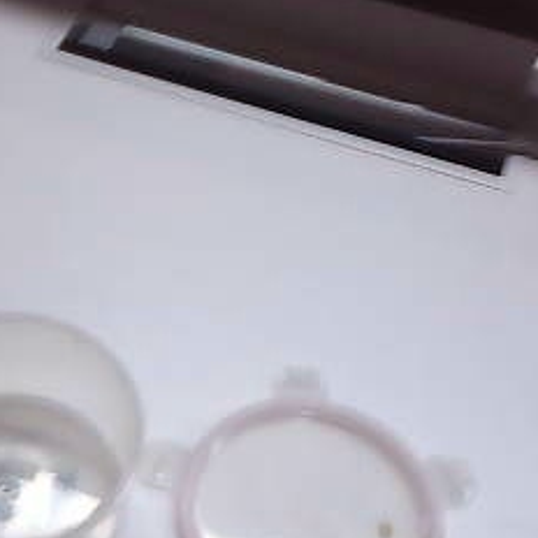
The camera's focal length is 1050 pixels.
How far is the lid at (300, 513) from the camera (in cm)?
60.4
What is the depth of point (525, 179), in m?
0.779
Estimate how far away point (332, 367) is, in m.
0.674
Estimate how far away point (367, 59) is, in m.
0.838
